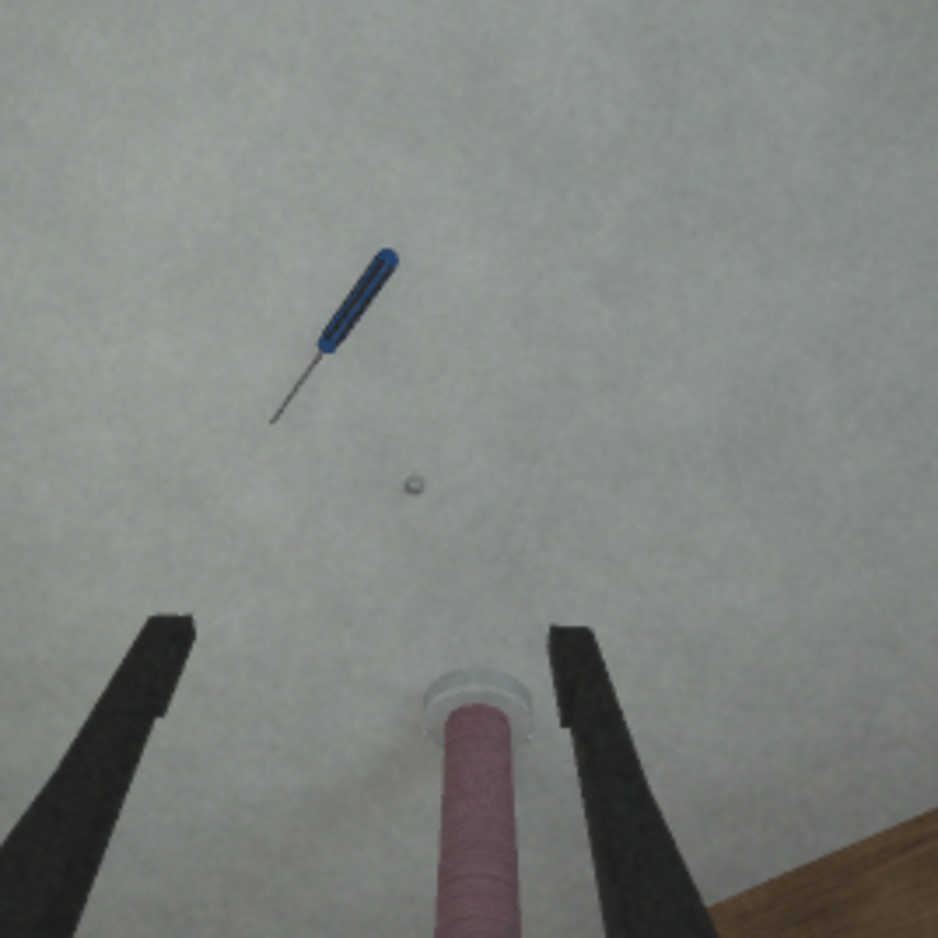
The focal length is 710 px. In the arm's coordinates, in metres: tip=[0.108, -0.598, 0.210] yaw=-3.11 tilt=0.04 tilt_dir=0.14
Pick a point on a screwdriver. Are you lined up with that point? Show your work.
Screwdriver: at (348, 313)
Going straight down, the gripper lands at: (435, 250)
Offset right in the image: about -0.046 m
Offset up in the image: about -0.035 m
Image right, in the arm's axes = (cos(yaw), sin(yaw)) = (cos(-3.11), sin(-3.11)) = (-1.000, -0.032)
Image up, in the arm's axes = (-sin(yaw), cos(yaw)) = (0.032, -1.000)
Move = offset right * image right + offset up * image up = -0.046 * (-1.000, -0.032) + (-0.035) * (0.032, -1.000) = (0.045, 0.036) m
Target = tip + move = (0.108, -0.598) + (0.045, 0.036) = (0.153, -0.562) m
Length of the move = sqrt(0.045^2 + 0.036^2) = 0.058 m
Lined up (within 0.02 m)? 0.058 >= 0.02, so no
